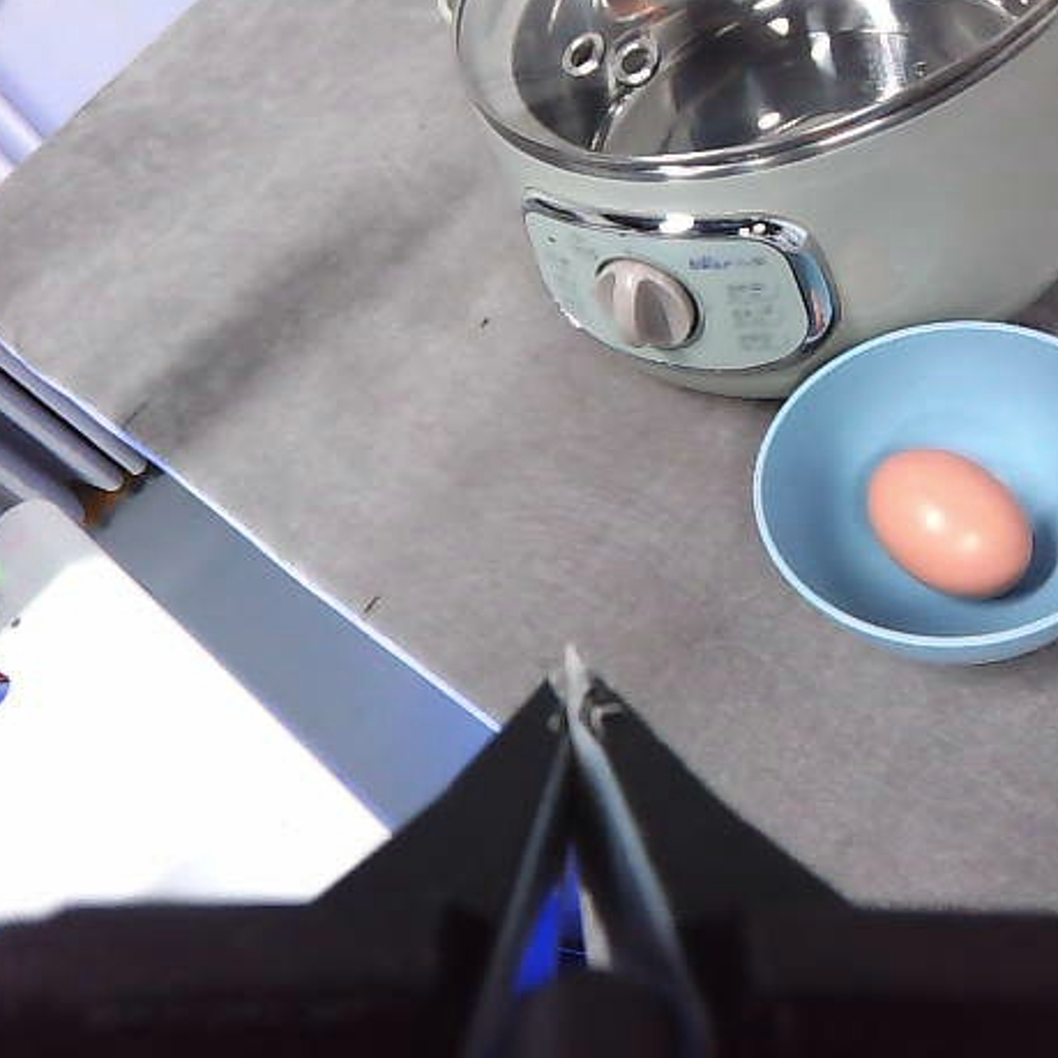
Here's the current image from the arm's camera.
Assuming the steamer stays put, should the brown egg be carried down or up in the picture to reach it?
(1) down
(2) up
Answer: 2
In terms of width, is the brown egg smaller than 2 centimetres?
(1) No
(2) Yes
Answer: 1
hey, quick one: which side does the steamer need to scoot toward to be centred horizontally in the picture?
(1) right
(2) left
Answer: 2
Moving the lid horizontally to reach the brown egg: right or left?
(1) right
(2) left
Answer: 1
Would you say the lid is farther from the viewer than the steamer, or closer to the viewer?
(1) closer
(2) farther
Answer: 2
Assuming the lid stays put, should the brown egg be carried down or up in the picture to reach it?
(1) down
(2) up
Answer: 2
